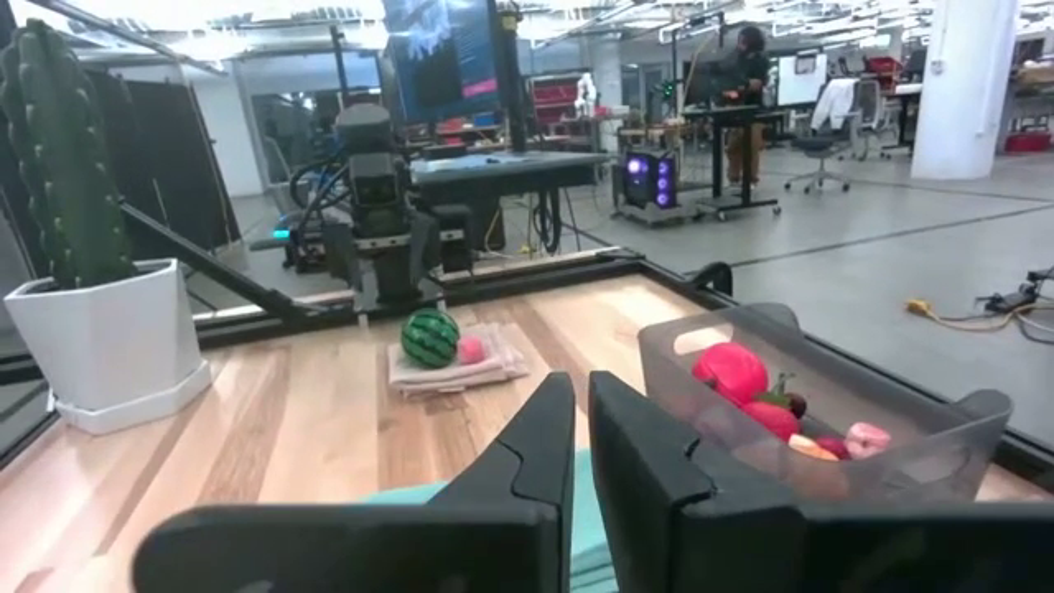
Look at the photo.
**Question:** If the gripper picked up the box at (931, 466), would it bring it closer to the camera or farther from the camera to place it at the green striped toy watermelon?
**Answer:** farther

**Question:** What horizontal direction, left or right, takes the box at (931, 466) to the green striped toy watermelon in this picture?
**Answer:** left

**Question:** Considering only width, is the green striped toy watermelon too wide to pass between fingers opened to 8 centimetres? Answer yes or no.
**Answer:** no

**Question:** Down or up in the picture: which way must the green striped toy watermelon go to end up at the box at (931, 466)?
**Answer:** down

